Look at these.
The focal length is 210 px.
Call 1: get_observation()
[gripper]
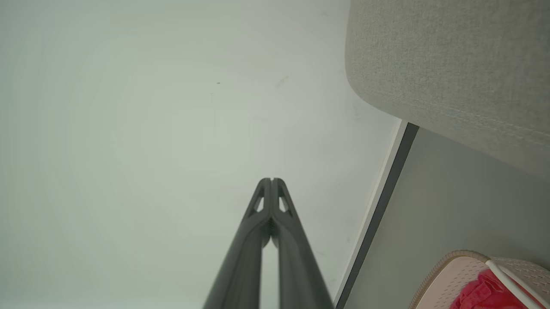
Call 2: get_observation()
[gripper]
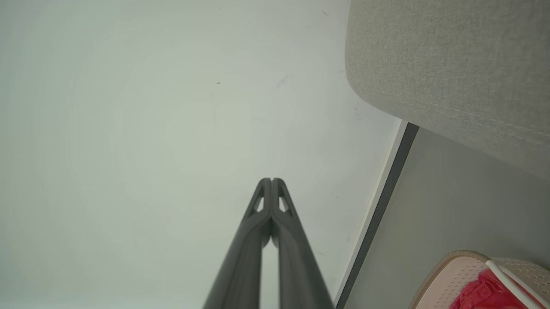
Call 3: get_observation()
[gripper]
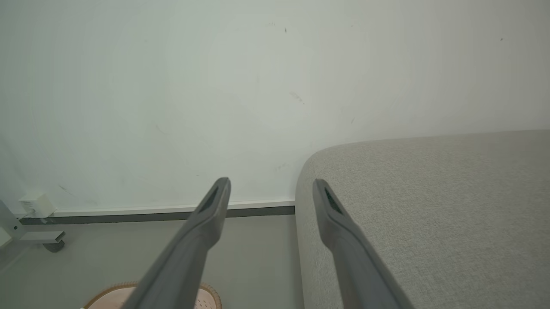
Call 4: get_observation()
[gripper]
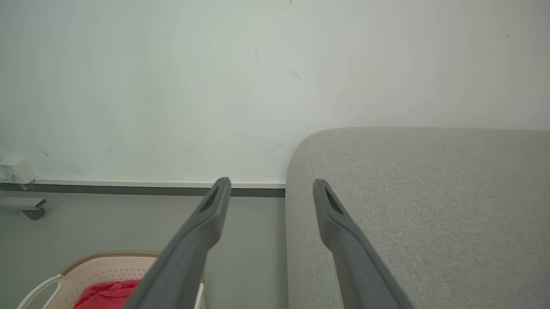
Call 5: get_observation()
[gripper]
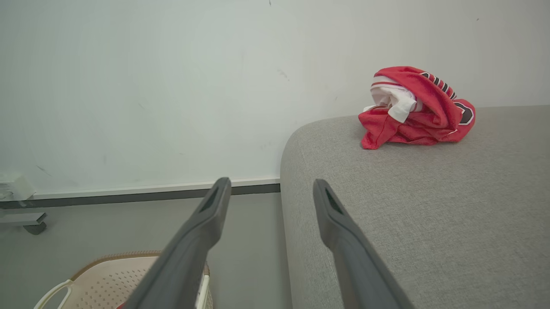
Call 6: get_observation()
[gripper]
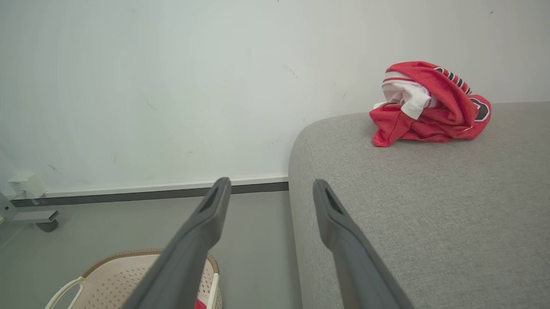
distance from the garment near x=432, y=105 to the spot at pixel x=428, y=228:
17.7 centimetres
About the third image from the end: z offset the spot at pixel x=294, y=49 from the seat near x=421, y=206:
27.8 centimetres
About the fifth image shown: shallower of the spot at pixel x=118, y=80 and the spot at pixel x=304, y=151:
The spot at pixel x=304, y=151
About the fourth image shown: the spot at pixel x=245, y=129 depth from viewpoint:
66.0 centimetres
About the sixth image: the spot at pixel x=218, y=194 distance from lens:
9.5 centimetres
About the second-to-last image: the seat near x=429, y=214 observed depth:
23.0 centimetres
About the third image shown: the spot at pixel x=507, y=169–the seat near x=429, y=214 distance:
17.3 centimetres
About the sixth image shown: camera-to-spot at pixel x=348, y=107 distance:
64.6 centimetres
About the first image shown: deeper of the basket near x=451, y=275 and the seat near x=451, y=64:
The basket
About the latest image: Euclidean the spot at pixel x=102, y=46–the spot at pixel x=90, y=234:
62.2 centimetres
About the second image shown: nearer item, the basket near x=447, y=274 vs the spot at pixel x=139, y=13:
The basket near x=447, y=274
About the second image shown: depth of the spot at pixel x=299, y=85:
55.4 centimetres
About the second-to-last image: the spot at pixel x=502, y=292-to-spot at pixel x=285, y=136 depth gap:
54.2 centimetres
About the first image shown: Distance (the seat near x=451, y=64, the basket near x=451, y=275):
37.6 centimetres
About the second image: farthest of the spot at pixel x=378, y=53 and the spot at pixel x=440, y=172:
The spot at pixel x=440, y=172
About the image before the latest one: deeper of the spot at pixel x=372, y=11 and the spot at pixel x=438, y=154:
The spot at pixel x=372, y=11
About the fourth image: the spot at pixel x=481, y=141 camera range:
36.4 centimetres
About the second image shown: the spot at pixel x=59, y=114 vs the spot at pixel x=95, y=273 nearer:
The spot at pixel x=59, y=114
